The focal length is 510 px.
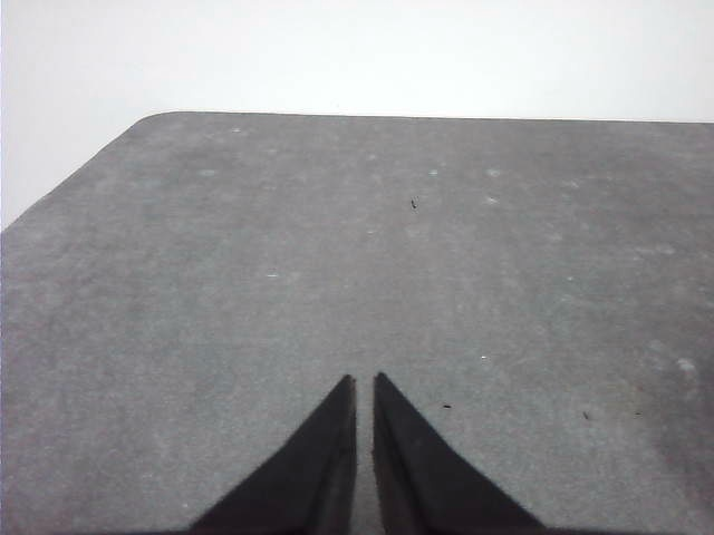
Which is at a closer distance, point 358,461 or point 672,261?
point 358,461

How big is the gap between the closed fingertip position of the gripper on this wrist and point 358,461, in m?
0.131

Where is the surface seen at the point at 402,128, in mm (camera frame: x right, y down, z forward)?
(48, -183, 663)

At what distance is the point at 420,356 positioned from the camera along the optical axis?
0.300m

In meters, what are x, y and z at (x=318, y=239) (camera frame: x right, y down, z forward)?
(-0.039, -0.024, 0.415)

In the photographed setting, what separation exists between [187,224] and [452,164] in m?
0.292

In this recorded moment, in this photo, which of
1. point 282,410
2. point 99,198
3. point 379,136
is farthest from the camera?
point 379,136

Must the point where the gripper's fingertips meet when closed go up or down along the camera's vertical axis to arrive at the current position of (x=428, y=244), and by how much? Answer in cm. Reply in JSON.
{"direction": "up", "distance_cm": 4.9}

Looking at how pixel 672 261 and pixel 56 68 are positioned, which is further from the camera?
pixel 56 68

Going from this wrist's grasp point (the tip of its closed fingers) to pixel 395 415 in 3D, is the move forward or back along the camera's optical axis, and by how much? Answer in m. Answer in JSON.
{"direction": "back", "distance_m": 0.024}

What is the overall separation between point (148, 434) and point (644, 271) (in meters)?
0.354

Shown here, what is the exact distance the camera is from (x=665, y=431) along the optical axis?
0.848 feet

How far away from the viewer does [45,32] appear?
0.639 metres

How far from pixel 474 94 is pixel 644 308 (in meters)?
0.438

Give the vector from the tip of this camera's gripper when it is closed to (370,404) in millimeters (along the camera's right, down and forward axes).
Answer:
(2, 42, 145)

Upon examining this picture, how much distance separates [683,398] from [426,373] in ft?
0.457

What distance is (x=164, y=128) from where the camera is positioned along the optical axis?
0.641 m

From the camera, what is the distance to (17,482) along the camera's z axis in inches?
8.84

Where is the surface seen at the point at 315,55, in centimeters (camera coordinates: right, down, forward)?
(-6.6, -27.8, 66.3)

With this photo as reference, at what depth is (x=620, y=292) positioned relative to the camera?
0.362 meters

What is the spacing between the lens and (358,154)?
580mm

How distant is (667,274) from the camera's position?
1.254ft

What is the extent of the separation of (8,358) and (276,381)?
0.155m

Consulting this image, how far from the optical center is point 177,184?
19.62 inches

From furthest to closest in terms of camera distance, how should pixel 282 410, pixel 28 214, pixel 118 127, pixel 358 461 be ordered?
1. pixel 118 127
2. pixel 28 214
3. pixel 282 410
4. pixel 358 461

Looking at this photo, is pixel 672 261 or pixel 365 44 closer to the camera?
pixel 672 261

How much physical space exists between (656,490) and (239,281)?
273mm
